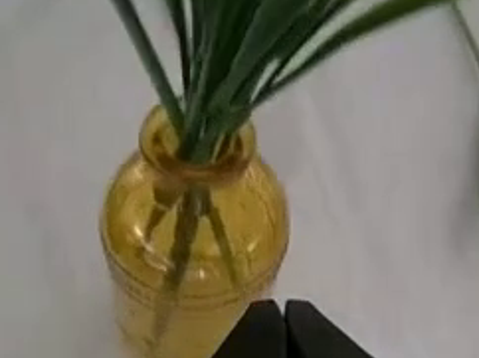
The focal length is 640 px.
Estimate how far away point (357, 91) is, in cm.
37.3
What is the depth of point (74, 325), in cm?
28.4
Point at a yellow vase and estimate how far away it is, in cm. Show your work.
Location: (196, 250)
Endpoints: (106, 198), (268, 286)
Size in pixels = sqrt((268 - 106)^2 + (286 - 198)^2) = 184 px
Physical size ≈ 6.0 cm
Depth = focal length * physical size / size in pixels = 640 * 6.0 / 184 = 20.9 cm
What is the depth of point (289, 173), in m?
0.338
